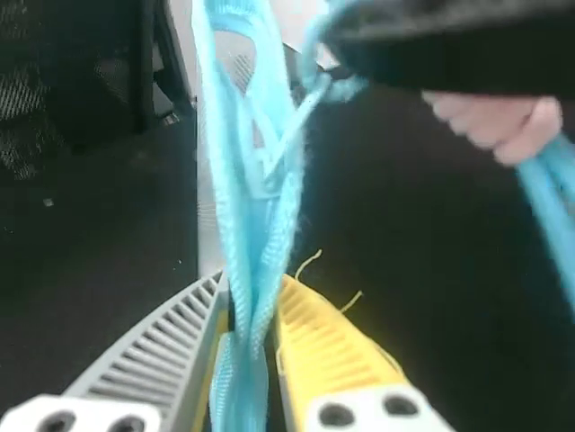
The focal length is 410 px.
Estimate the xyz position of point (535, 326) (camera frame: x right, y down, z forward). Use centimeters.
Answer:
(16.8, 7.6, 26.8)

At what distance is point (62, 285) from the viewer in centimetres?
35.0

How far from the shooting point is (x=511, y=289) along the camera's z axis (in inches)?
11.37

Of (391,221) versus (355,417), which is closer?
(355,417)

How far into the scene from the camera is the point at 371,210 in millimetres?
360

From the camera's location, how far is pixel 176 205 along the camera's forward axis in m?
0.399

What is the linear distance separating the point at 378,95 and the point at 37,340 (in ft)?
1.380

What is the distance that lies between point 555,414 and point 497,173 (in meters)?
0.209

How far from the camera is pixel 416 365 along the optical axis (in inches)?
10.28

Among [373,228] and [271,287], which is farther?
[373,228]

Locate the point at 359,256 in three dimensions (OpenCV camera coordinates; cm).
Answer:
(6.5, 3.7, 32.7)

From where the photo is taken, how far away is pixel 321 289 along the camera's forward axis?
1.018ft

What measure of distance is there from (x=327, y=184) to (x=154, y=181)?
7.19 inches

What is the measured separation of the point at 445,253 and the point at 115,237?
0.288m

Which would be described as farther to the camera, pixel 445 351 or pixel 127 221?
pixel 127 221

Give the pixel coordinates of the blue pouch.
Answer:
(243, 180)

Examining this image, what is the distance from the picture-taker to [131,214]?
1.314 feet

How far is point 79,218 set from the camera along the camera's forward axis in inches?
16.05
